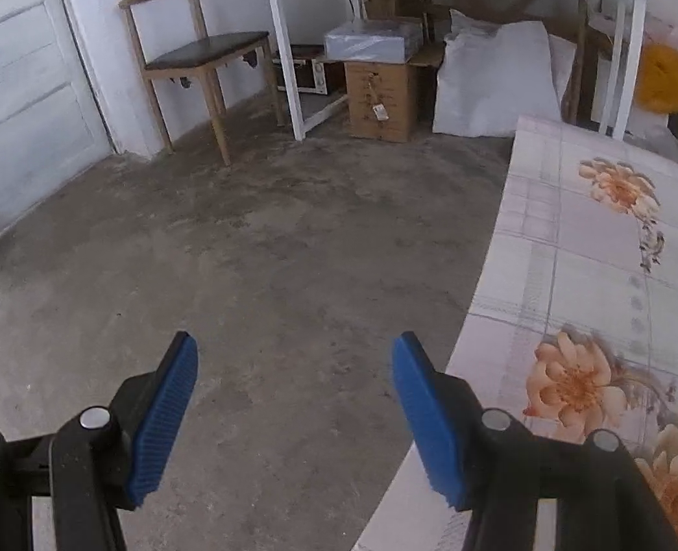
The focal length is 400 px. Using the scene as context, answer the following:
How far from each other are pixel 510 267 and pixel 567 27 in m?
1.598

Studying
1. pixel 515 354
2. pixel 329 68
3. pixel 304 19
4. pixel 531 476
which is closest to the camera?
pixel 531 476

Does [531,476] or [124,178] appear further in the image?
[124,178]

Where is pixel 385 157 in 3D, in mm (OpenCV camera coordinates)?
(168, -405, 1336)

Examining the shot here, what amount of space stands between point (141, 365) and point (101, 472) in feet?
2.887

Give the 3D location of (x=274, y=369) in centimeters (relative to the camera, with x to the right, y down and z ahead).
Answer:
(-13.1, 19.7, 80.6)

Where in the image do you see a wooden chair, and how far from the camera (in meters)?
(193, 55), 1.217 meters

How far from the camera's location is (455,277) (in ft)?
3.112

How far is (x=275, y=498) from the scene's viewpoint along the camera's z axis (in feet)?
2.028

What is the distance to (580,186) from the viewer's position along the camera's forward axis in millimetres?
382

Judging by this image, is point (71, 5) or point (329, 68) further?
point (329, 68)

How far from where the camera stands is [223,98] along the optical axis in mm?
1696

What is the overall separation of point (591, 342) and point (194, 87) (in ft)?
5.731

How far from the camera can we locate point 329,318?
0.891 metres

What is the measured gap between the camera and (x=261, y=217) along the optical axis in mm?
1160

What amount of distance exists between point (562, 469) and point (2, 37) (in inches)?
72.76

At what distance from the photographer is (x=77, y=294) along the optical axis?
0.984 meters

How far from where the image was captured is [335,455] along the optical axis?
0.673m
